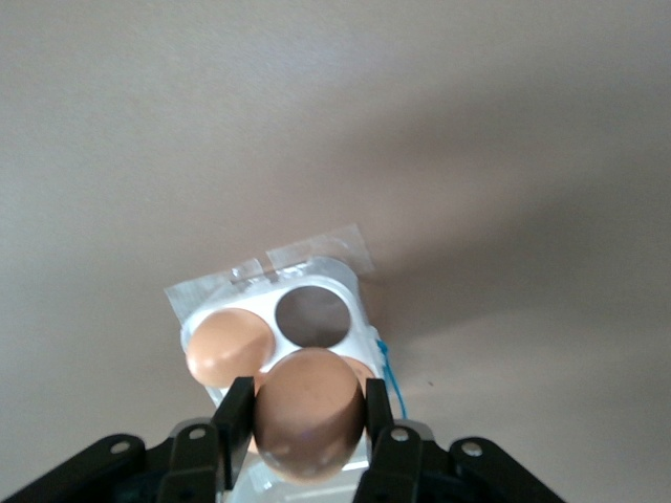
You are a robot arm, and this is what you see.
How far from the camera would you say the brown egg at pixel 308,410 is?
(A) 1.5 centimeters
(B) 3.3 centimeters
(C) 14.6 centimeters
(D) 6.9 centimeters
(C) 14.6 centimeters

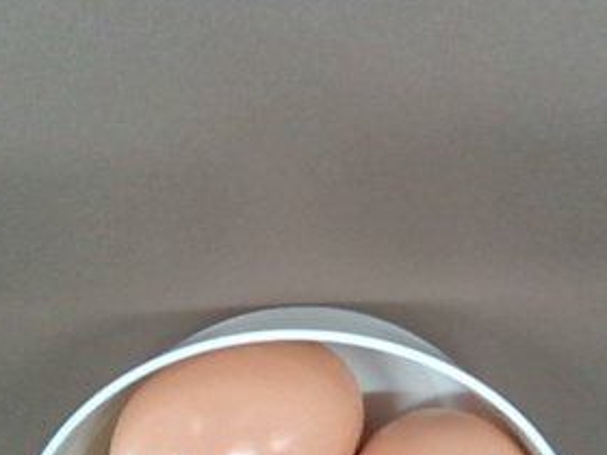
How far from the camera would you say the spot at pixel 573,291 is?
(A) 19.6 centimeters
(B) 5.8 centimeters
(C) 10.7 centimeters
(A) 19.6 centimeters

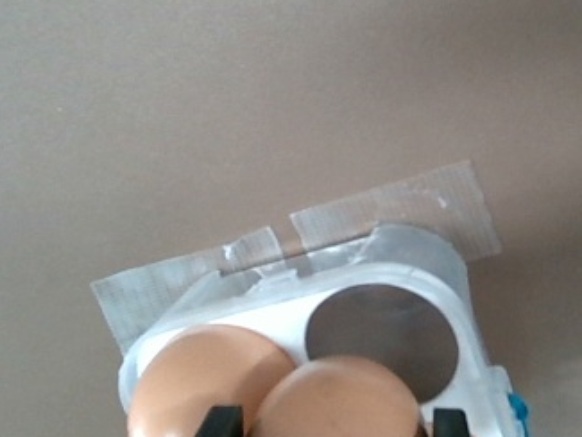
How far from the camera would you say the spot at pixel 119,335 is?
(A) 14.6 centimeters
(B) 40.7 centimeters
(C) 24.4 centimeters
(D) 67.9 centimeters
(C) 24.4 centimeters

